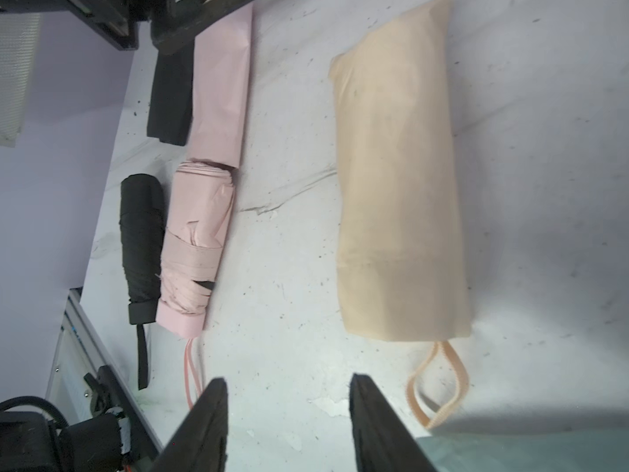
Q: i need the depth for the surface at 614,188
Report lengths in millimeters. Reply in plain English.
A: About 145 mm.
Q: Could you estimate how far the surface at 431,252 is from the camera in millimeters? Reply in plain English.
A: About 155 mm.
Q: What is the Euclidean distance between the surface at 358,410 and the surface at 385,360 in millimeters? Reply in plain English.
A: They're about 111 mm apart.
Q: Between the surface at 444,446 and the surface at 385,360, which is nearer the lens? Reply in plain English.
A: The surface at 444,446 is in front.
